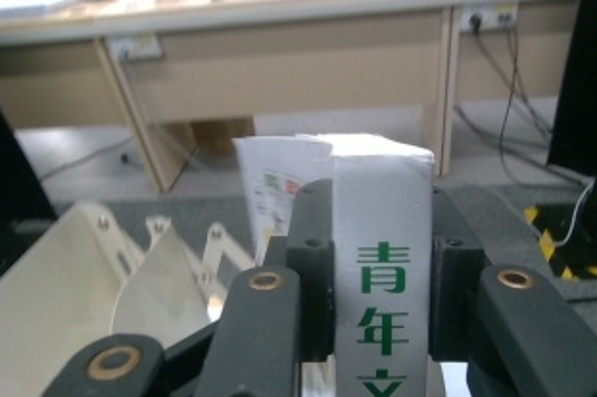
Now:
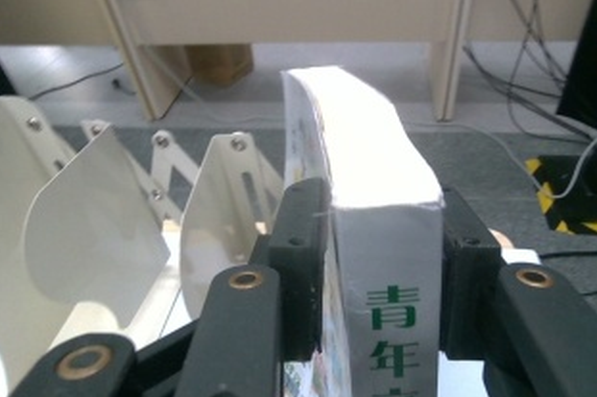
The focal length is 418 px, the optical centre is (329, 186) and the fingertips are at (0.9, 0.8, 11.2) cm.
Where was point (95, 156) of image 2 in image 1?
[158, 250]
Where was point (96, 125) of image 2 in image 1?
[158, 224]
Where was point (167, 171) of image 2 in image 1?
[218, 258]
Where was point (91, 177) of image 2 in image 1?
[158, 269]
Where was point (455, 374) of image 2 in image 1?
out of view
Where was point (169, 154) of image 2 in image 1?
[221, 244]
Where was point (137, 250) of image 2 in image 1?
[184, 328]
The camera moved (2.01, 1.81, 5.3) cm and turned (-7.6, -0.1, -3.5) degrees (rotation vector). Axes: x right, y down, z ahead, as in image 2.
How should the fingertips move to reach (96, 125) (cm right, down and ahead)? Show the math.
Match in image 1: (158, 224)
Lens distortion: small
With the camera's turn undone = (158, 224) rotated by (7.6, 0.1, 3.5) degrees = (159, 158)
Disparity in x = 159 − 96 = 63 px
Pixels from centre = 159 − 329 = -170 px
Depth = (focal length × move right − pixels from centre × move ahead) ÷ disparity = (418 × 2.01 − (-170) × 5.3) ÷ 63 = (840.18 − (-901)) ÷ 63 = 1741.18 ÷ 63 = 27.6 cm
Right of the camera = (x − centre x) × depth ÷ focal length = (96 − 329) × 27.6 ÷ 418 = -15.4 cm
Down from the camera = (y − centre y) × depth ÷ focal length = (125 − 186) × 27.6 ÷ 418 = -4.0 cm
From the fingertips = (right, down, depth) − fingertips = (-15.4, -4.0, 27.6) − (0.9, 0.8, 11.2) = (-16.3, -4.8, 16.4) cm
Is that point where the fingertips would close? no
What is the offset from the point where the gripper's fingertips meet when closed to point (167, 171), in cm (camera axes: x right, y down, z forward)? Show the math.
Match in image 1: (218, 258)
Lens distortion: small
With the camera's turn undone = (218, 258) rotated by (7.6, 0.1, 3.5) degrees = (218, 195)
Disparity in x = 218 − 167 = 51 px
Pixels from centre = 218 − 329 = -111 px
Depth = (focal length × move right − pixels from centre × move ahead) ÷ disparity = (418 × 2.01 − (-111) × 5.3) ÷ 51 = (840.18 − (-588.3)) ÷ 51 = 1428.48 ÷ 51 = 28.0 cm
Right of the camera = (x − centre x) × depth ÷ focal length = (167 − 329) × 28.0 ÷ 418 = -10.9 cm
Down from the camera = (y − centre y) × depth ÷ focal length = (171 − 186) × 28.0 ÷ 418 = -1.0 cm
From the fingertips = (right, down, depth) − fingertips = (-10.9, -1.0, 28.0) − (0.9, 0.8, 11.2) = (-11.8, -1.8, 16.8) cm
Is that point where the fingertips would close? no
